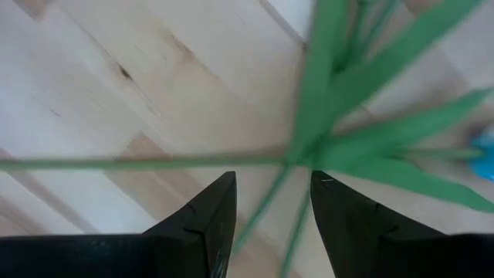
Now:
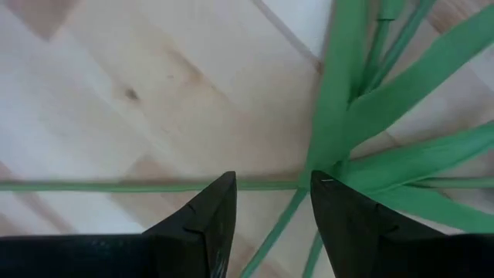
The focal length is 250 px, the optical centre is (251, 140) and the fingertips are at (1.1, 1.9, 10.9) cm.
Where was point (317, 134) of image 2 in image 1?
[301, 112]
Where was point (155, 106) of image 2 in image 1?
[149, 86]
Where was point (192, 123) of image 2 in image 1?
[184, 103]
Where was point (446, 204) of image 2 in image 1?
[419, 176]
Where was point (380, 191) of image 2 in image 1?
[357, 162]
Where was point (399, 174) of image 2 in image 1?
[375, 148]
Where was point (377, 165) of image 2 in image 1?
[355, 137]
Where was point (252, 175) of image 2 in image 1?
[240, 151]
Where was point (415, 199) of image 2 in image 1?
[390, 171]
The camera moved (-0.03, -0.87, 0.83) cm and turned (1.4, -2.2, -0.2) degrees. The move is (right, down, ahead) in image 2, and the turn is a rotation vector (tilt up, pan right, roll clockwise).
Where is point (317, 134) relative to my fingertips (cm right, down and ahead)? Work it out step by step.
Match in image 1: (301, 112)
Lens distortion: small
Corrected for the turn = (301, 112) rotated by (-1.4, 2.2, 0.2) degrees = (311, 118)
Shift in y = 118 - 134 = -16 px
Pixels from centre = 118 - 140 = -22 px
Depth = (focal length × move down - pixels from centre × move ahead) / shift = (250 × (-0.87) - (-22) × 0.83) / (-16) = (-217.5 - (-18.26)) / (-16) = -199.24 / (-16) = 12.5 cm
Right of the camera = (x - centre x) × depth / focal length = (317 - 251) × 12.5 / 250 = 3.3 cm
Down from the camera = (y - centre y) × depth / focal length = (134 - 140) × 12.5 / 250 = -0.3 cm
From the fingertips = (right, down, depth) - fingertips = (3.3, -0.3, 12.5) - (1.1, 1.9, 10.9) = (2.2, -2.2, 1.6) cm
Is that point where the fingertips would close? no
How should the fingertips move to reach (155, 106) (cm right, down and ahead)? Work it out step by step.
Match in image 1: (149, 86)
Lens distortion: small
Corrected for the turn = (149, 86) rotated by (-1.4, 2.2, 0.2) degrees = (161, 93)
Shift in y = 93 - 106 = -13 px
Pixels from centre = 93 - 140 = -47 px
Depth = (focal length × move down - pixels from centre × move ahead) / shift = (250 × (-0.87) - (-47) × 0.83) / (-13) = (-217.5 - (-39.01)) / (-13) = -178.49 / (-13) = 13.7 cm
Right of the camera = (x - centre x) × depth / focal length = (155 - 251) × 13.7 / 250 = -5.3 cm
Down from the camera = (y - centre y) × depth / focal length = (106 - 140) × 13.7 / 250 = -1.9 cm
From the fingertips = (right, down, depth) - fingertips = (-5.3, -1.9, 13.7) - (1.1, 1.9, 10.9) = (-6.4, -3.8, 2.8) cm
Is that point where the fingertips would close? no
